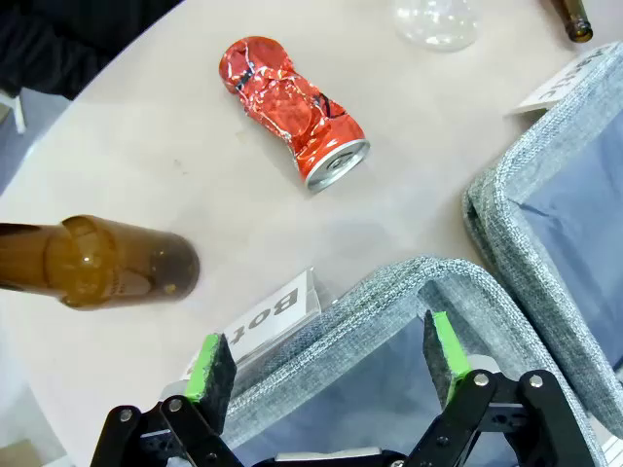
### I'd like to know the width of the shiny red can.
A. 1.0 centimeters
B. 4.4 centimeters
C. 2.1 centimeters
D. 9.3 centimeters
B.

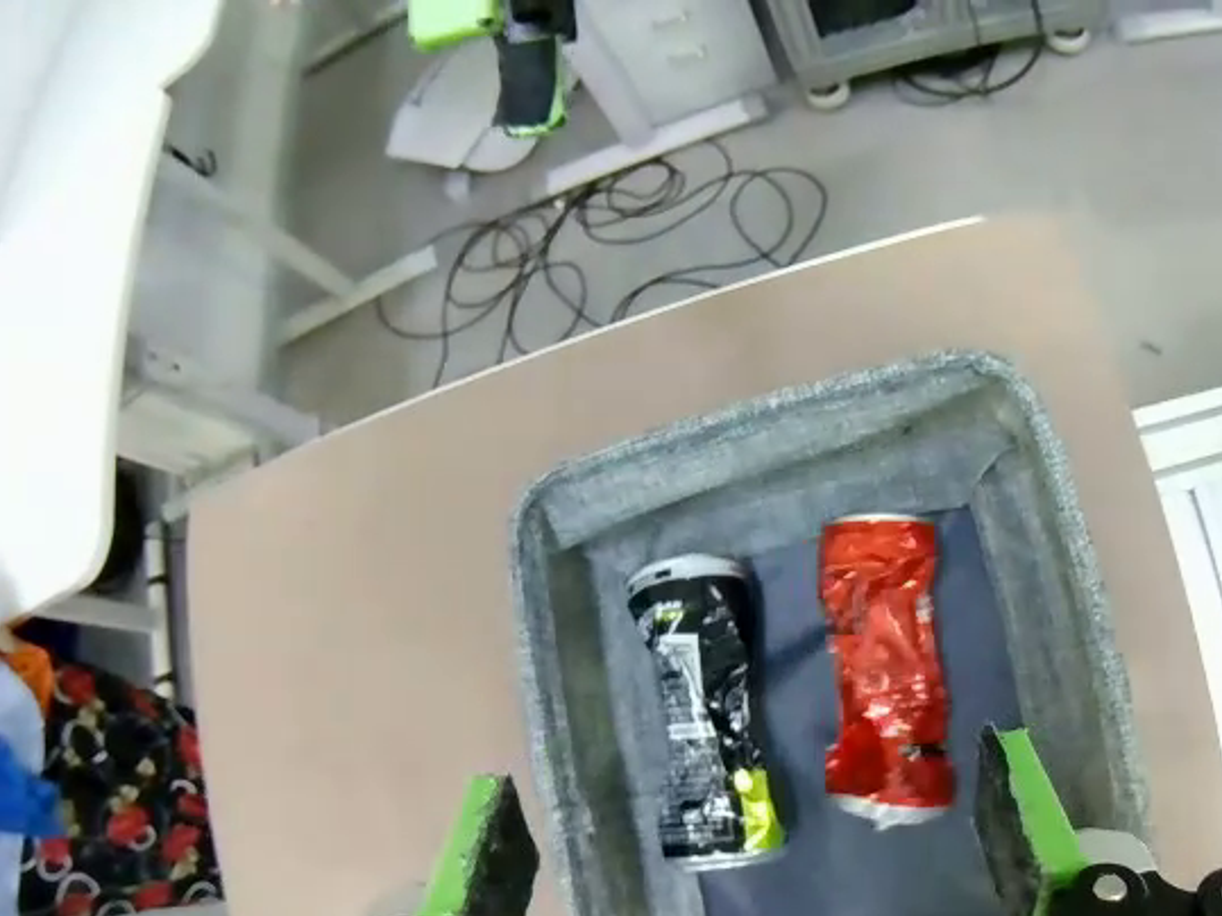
### I'd like to know the width of the red can.
A. 1.2 centimeters
B. 2.8 centimeters
C. 4.3 centimeters
D. 1.8 centimeters
C.

